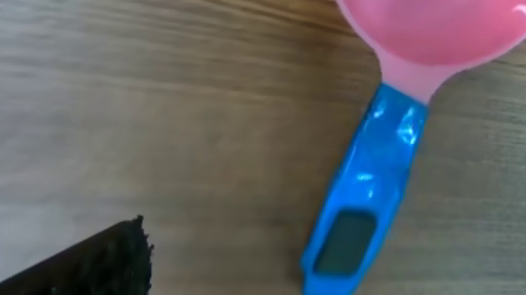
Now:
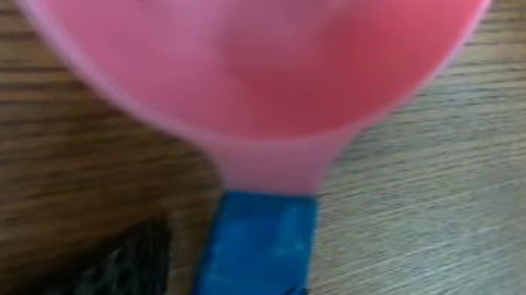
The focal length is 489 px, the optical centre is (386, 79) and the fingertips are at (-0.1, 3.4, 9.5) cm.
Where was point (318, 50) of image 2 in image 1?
[441, 22]
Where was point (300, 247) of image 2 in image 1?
[411, 134]
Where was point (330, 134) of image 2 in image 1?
[442, 67]
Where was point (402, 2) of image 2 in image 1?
[496, 4]
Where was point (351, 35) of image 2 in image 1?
[461, 18]
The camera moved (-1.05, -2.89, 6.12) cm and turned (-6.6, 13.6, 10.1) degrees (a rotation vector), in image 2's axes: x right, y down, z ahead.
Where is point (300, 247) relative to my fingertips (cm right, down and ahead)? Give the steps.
In image 1: (411, 134)
Lens distortion: small
Corrected for the turn = (411, 134) rotated by (6.6, -13.6, -10.1) degrees = (299, 83)
Shift in y = 83 - 247 = -164 px
Pixels from centre = 83 - 79 = 4 px
Depth = (focal length * move down - pixels from centre * move ahead) / shift = (489 * (-2.89) - 4 * 6.12) / (-164) = (-1413.21 - 24.48) / (-164) = -1437.69 / (-164) = 8.8 cm
Right of the camera = (x - centre x) * depth / focal length = (300 - 386) * 8.8 / 489 = -1.5 cm
Down from the camera = (y - centre y) * depth / focal length = (247 - 79) * 8.8 / 489 = 3.0 cm
From the fingertips = (right, down, depth) - fingertips = (-1.5, 3.0, 8.8) - (-0.1, 3.4, 9.5) = (-1.4, -0.4, -0.7) cm
Between the fingers? yes
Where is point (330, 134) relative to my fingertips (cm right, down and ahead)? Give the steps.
In image 1: (442, 67)
Lens distortion: small
Corrected for the turn = (442, 67) rotated by (6.6, -13.6, -10.1) degrees = (318, 11)
Shift in y = 11 - 134 = -123 px
Pixels from centre = 11 - 79 = -68 px
Depth = (focal length * move down - pixels from centre * move ahead) / shift = (489 * (-2.89) - (-68) * 6.12) / (-123) = (-1413.21 - (-416.16)) / (-123) = -997.05 / (-123) = 8.1 cm
Right of the camera = (x - centre x) * depth / focal length = (330 - 386) * 8.1 / 489 = -0.9 cm
Down from the camera = (y - centre y) * depth / focal length = (134 - 79) * 8.1 / 489 = 0.9 cm
From the fingertips = (right, down, depth) - fingertips = (-0.9, 0.9, 8.1) - (-0.1, 3.4, 9.5) = (-0.8, -2.5, -1.4) cm
Between the fingers? no
